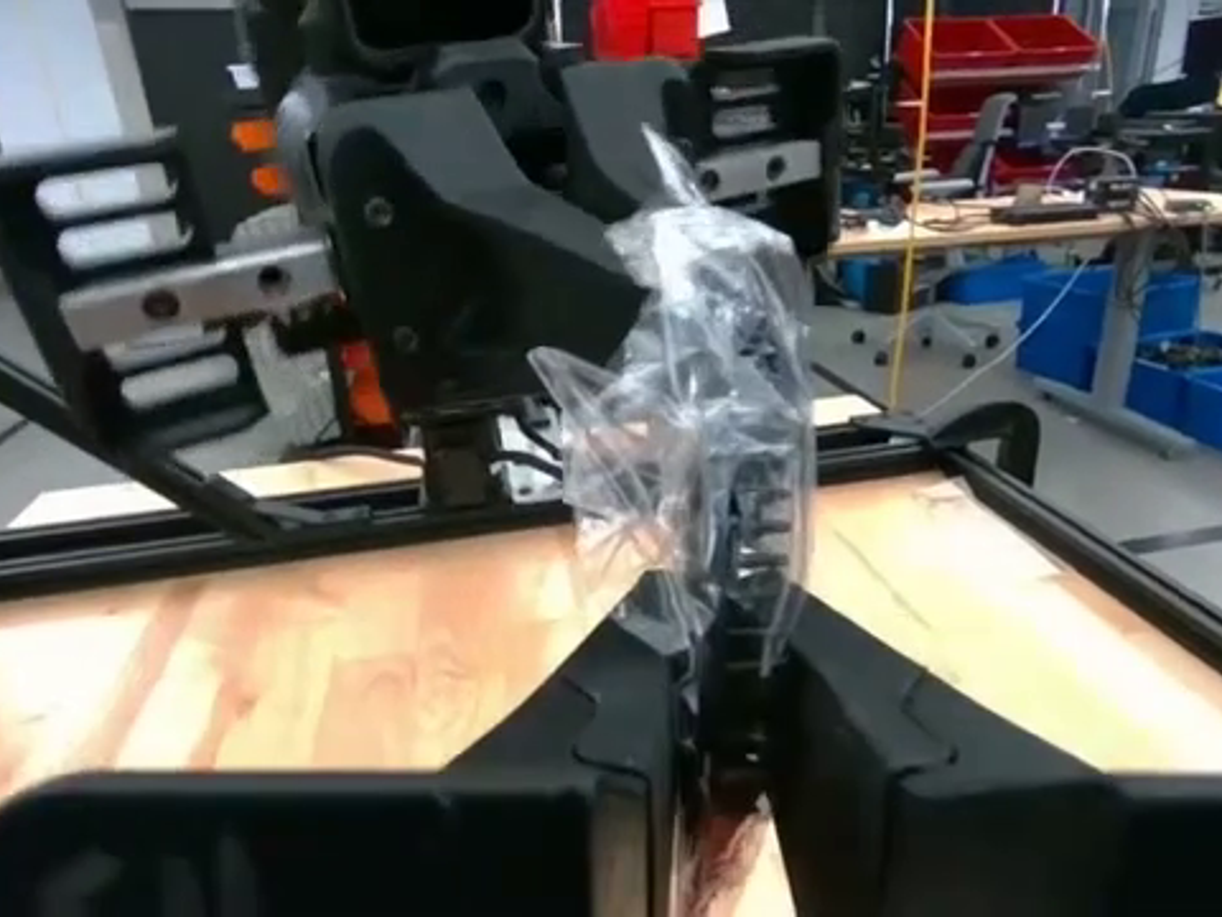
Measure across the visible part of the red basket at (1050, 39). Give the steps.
True span ≈ 44.6 cm
Edge pixels: (1011, 40), (1095, 40)
Span in the image = 1095 - 1011 = 84 px
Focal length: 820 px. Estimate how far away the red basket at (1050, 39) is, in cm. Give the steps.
Depth = focal length × true span / span in the image = 820 × 44.6 / 84 = 435.4 cm
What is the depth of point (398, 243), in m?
0.144
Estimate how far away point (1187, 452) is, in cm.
259.2
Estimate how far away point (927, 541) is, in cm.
53.0
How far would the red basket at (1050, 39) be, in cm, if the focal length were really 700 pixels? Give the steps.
Depth = focal length × true span / span in the image = 700 × 44.6 / 84 = 371.7 cm
